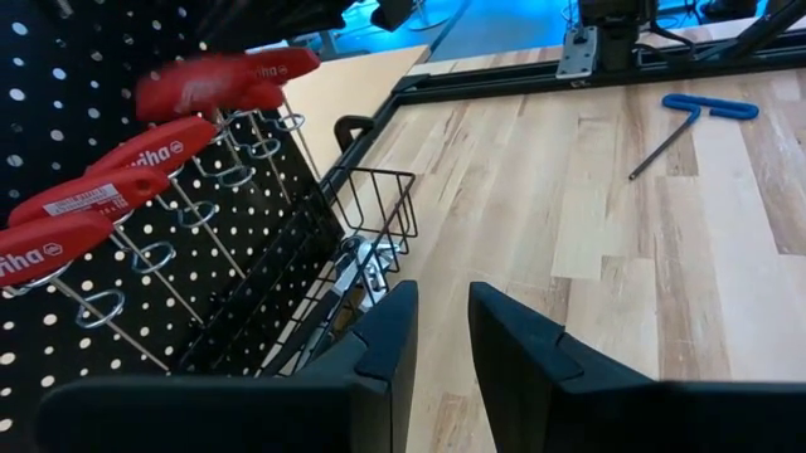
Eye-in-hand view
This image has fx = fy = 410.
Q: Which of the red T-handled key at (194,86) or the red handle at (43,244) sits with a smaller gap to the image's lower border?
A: the red handle
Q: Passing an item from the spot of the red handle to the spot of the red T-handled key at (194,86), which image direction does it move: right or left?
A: right
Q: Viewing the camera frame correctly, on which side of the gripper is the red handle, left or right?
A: left
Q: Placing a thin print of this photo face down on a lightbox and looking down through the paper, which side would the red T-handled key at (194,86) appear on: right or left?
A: right
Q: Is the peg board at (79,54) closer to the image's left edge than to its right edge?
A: yes
